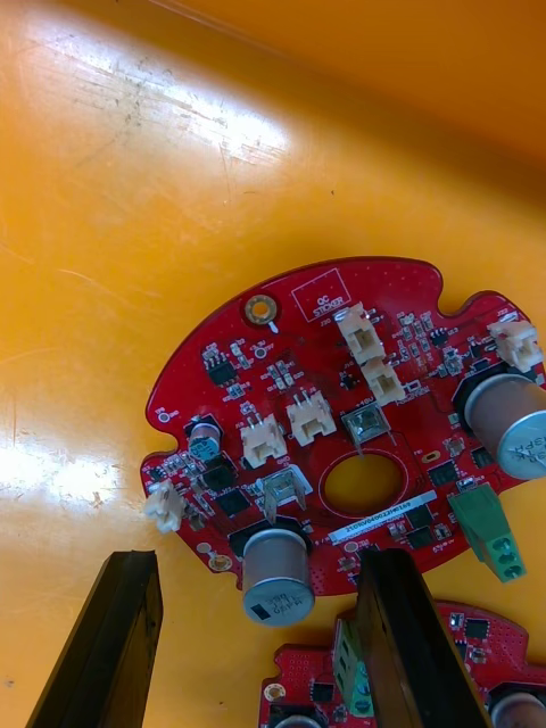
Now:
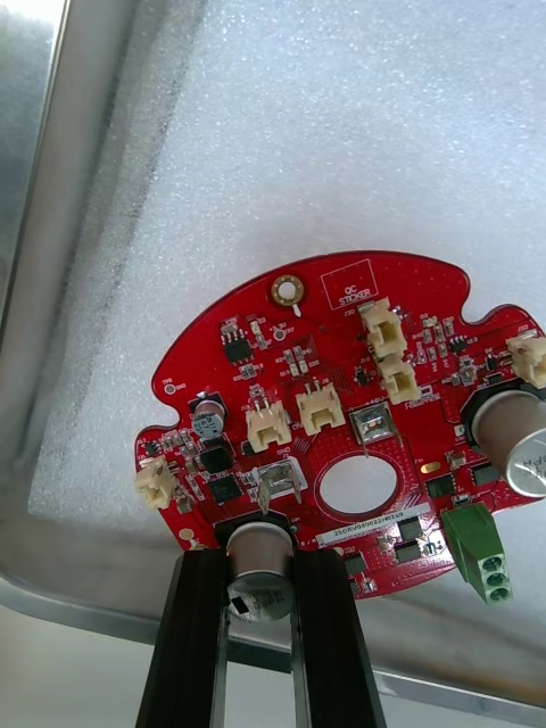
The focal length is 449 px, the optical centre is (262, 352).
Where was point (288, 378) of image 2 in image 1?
moved
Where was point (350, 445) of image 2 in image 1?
moved
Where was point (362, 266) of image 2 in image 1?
moved
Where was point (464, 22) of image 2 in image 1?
out of view
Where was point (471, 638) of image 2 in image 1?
out of view
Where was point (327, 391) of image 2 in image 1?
moved
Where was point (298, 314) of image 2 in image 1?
moved
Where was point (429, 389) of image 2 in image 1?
moved
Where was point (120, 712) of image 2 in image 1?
out of view
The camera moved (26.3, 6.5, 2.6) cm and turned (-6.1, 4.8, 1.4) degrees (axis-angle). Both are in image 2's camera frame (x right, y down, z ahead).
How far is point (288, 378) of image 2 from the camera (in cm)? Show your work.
Same point in image 1: it moved, so can't triangulate
Estimated depth: about 10.4 cm
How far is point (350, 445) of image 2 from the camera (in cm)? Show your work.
Same point in image 1: it moved, so can't triangulate
Estimated depth: about 11.1 cm
